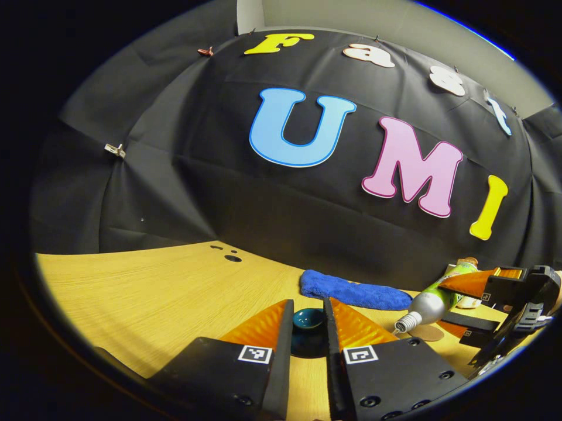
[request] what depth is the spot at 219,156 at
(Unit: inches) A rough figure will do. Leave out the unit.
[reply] 24
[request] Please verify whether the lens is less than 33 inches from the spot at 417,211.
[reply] Yes
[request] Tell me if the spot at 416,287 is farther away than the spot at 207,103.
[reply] No
